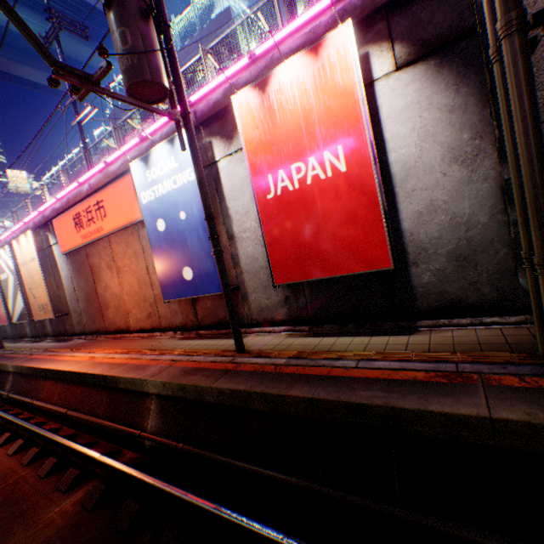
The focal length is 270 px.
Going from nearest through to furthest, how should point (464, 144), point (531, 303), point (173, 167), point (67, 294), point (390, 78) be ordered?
point (531, 303) → point (464, 144) → point (390, 78) → point (173, 167) → point (67, 294)

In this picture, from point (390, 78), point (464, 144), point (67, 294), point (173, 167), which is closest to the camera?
point (464, 144)

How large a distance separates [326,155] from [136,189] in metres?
6.94

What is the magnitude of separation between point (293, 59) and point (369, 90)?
62.1 inches

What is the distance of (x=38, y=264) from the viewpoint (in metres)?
13.3

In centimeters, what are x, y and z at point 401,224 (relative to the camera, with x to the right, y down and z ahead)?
(257, -93, 538)

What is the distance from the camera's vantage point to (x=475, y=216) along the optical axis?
15.6 feet

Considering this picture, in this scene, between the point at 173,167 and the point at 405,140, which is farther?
the point at 173,167

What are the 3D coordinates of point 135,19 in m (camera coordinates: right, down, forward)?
(-2.41, -4.46, 4.81)

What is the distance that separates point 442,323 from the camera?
5.18 metres

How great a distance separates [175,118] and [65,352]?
10452 millimetres

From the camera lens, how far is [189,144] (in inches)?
233

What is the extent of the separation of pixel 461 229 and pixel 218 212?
5792 mm

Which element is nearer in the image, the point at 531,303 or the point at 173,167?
the point at 531,303

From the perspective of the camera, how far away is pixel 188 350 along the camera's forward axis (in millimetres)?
7371

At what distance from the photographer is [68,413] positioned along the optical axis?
24.8 feet

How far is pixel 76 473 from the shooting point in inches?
197

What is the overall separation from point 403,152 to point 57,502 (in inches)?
343

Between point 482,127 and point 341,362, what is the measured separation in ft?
15.0

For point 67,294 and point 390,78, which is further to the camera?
point 67,294

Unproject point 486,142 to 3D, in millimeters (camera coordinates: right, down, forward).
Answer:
(3566, -2154, 4520)

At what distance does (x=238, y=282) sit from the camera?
25.6ft

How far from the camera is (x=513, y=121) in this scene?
2.92 metres
